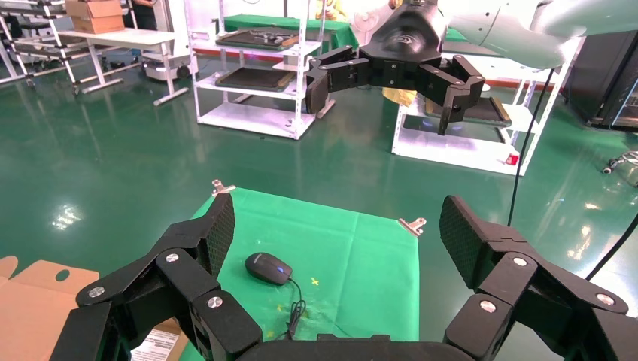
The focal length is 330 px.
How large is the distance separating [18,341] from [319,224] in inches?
24.17

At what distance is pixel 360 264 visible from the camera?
747 mm

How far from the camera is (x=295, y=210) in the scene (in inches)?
35.03

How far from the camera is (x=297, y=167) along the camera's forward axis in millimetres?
2177

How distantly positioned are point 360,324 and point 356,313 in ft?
0.075

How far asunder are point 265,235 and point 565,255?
1.555 meters

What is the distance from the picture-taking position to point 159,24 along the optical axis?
369.2 cm

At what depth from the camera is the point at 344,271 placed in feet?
2.387

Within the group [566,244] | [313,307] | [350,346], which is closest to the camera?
[350,346]

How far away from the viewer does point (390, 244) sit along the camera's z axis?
31.68 inches

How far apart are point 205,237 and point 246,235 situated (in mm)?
705

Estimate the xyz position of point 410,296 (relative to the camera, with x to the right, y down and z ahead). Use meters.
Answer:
(0.189, 0.234, 0.680)

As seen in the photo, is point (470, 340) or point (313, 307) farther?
point (313, 307)

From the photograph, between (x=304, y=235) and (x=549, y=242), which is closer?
(x=304, y=235)

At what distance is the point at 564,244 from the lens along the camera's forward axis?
1.648 meters

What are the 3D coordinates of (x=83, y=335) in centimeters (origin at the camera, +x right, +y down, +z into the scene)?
(-5.6, 3.6, 7.6)

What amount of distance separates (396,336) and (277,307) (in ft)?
0.763

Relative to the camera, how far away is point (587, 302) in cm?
8.8

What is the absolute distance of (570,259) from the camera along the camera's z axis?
1.555 m

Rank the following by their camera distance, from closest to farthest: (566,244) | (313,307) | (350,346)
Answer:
(350,346), (313,307), (566,244)

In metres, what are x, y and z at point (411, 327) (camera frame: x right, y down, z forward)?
(0.174, 0.274, 0.622)

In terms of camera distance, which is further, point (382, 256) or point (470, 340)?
point (382, 256)

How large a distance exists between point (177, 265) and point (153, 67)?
406.6cm
